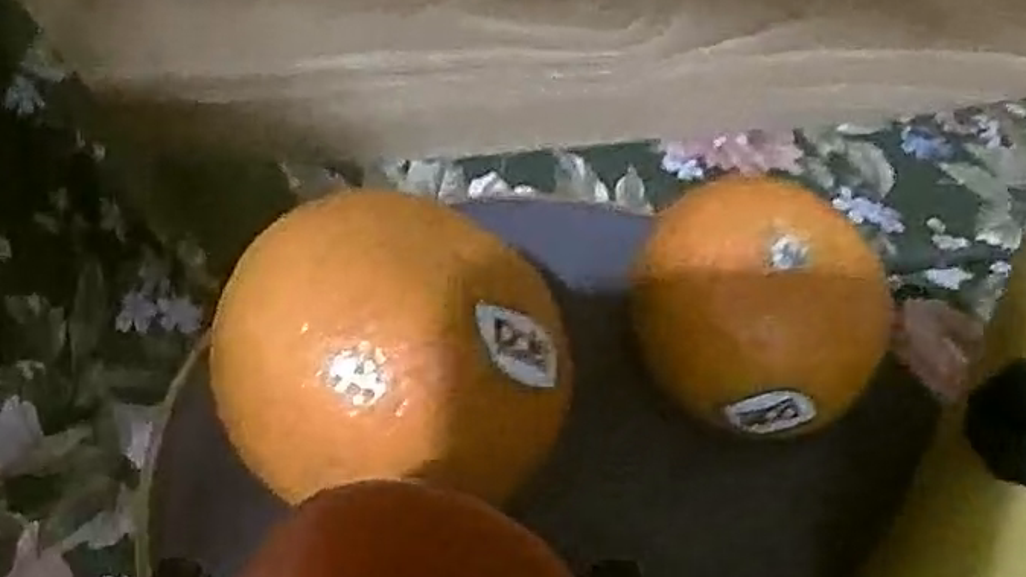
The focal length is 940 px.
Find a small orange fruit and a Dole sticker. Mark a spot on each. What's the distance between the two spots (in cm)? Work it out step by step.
Small orange fruit: pixel (758, 302), depth ≈ 18.5 cm
Dole sticker: pixel (521, 349), depth ≈ 15.4 cm
Gap in the image plane ≈ 5.6 cm
Depth gap = 18.5 − 15.4 = 3.1 cm
Straight-line distance = √(gap in the image plane² + depth gap²) = √(5.6² + 3.1²) = 6.4 cm
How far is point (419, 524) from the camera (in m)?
0.096
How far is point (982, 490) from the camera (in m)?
0.136
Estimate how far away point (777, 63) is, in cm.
31.5
